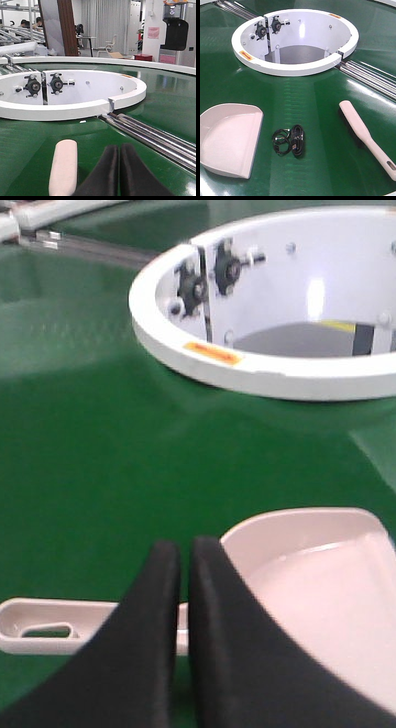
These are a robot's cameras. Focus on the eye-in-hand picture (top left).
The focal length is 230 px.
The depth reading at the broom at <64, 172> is 13 inches.
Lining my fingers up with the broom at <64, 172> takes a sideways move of 3 inches left.
